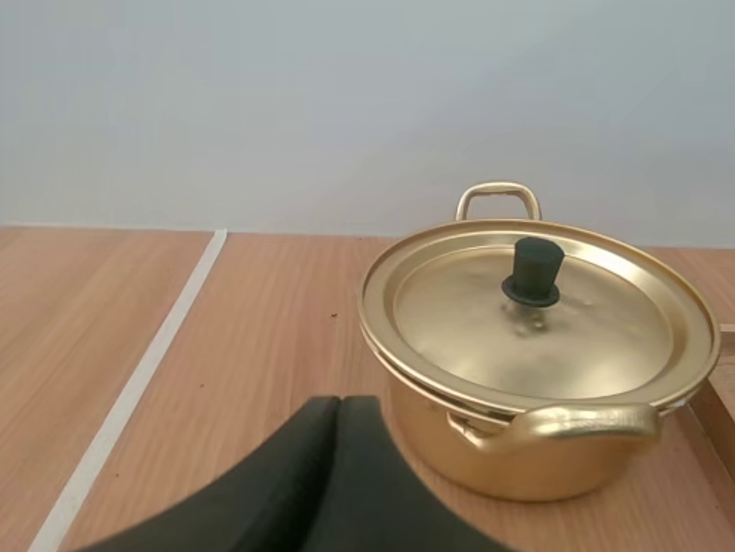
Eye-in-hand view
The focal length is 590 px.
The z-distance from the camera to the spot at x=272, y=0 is 16.1 in.
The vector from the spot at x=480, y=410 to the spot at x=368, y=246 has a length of 10.9 in.
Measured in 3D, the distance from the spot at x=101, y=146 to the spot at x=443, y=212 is 10.8 in.
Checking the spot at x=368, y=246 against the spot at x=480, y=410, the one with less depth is the spot at x=480, y=410.
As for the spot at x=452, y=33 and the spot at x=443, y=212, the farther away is the spot at x=443, y=212.
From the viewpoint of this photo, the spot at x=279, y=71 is 17.0 in away.
